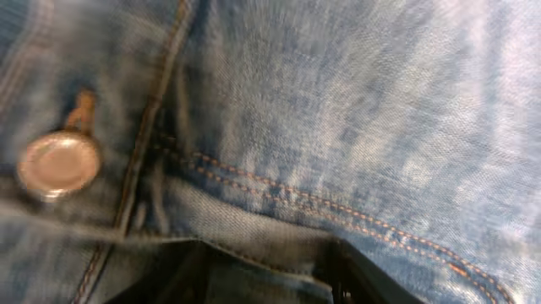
What is the distance that the fingertips are from the metal button at (57,162)? No need to be exact. About 8 centimeters.
In order to align with the fabric at (355,127), should the arm translate left or right? Right.
How far should the fingers shift up or down, in the wrist frame, to be in line with the fabric at (355,127)? No need to be exact. Up: 3 centimeters.
After going 4.5 centimeters forward, am I still short of the fabric at (355,127)? Yes or no? No.
